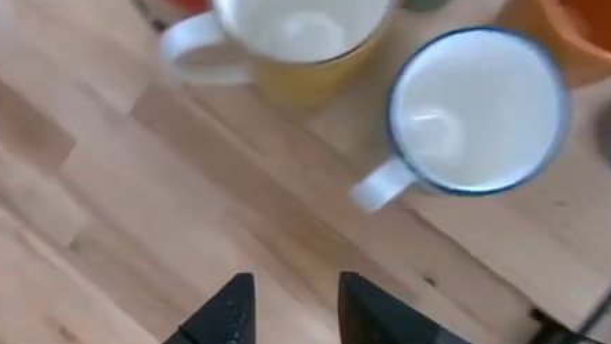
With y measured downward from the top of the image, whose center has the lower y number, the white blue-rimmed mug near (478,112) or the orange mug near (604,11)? the orange mug
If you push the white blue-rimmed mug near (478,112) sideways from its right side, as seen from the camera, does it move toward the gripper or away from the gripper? toward the gripper
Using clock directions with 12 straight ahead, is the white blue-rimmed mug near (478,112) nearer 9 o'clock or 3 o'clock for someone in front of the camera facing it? 9 o'clock
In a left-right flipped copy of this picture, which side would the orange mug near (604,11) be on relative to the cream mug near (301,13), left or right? left
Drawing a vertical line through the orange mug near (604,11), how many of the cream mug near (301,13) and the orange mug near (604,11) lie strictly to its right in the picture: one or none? none
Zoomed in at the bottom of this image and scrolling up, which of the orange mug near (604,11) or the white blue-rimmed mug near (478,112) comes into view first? the white blue-rimmed mug
